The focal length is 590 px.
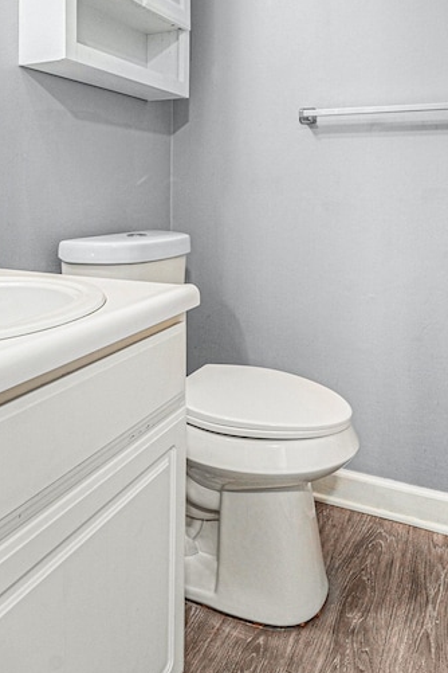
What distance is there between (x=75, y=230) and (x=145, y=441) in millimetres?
800

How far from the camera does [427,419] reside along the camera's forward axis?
181 cm

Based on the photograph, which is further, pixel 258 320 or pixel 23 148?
pixel 258 320

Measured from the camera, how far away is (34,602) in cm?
79

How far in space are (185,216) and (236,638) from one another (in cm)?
122

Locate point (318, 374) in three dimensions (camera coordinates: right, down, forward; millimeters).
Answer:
(299, 105, 1931)

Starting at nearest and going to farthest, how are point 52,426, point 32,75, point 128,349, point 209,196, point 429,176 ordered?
1. point 52,426
2. point 128,349
3. point 32,75
4. point 429,176
5. point 209,196

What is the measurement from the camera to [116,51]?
1623mm

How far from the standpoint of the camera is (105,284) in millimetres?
1114

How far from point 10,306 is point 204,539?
0.82m

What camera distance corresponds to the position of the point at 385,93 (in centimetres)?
165

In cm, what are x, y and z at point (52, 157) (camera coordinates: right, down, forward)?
(-45, -47, 148)

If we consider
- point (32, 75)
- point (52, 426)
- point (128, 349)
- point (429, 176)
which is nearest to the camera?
point (52, 426)

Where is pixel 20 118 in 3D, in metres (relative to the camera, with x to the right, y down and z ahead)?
(-0.49, -0.53, 1.35)

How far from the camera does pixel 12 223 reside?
1.39 metres

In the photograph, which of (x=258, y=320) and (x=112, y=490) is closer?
(x=112, y=490)

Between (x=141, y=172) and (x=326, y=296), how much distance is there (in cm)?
72

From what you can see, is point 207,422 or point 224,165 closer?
point 207,422

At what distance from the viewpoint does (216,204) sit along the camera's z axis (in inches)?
77.6

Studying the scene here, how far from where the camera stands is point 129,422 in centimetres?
95

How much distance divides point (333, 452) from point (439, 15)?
1.23m

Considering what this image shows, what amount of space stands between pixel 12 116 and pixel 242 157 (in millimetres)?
804

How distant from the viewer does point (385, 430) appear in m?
1.87
